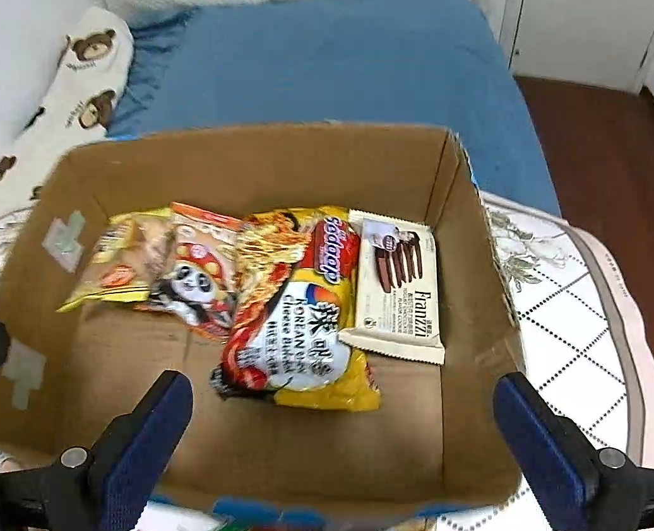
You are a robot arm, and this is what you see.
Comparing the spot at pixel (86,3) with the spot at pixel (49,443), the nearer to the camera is the spot at pixel (49,443).
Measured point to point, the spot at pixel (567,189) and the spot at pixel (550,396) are 128.7 cm apart.
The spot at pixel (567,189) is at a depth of 124.0 cm.
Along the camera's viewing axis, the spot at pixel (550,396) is 25.2 cm out.
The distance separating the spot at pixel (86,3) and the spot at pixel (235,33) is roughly 72.7 cm.
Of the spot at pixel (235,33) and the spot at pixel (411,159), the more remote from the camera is the spot at pixel (235,33).
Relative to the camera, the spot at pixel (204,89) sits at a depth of 100.3 cm.
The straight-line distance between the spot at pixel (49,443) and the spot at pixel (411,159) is 38.2 cm.
